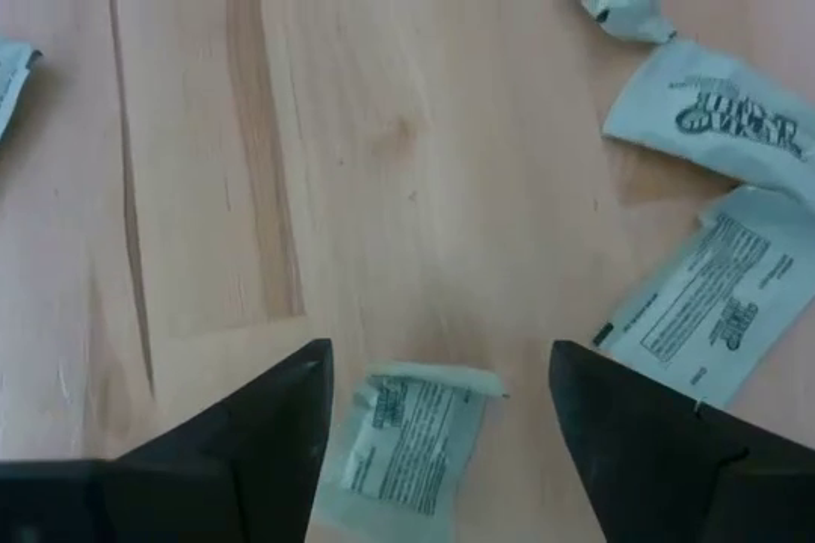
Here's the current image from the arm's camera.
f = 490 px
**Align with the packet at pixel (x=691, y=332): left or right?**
Right

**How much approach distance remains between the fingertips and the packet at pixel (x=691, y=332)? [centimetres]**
1.2 cm

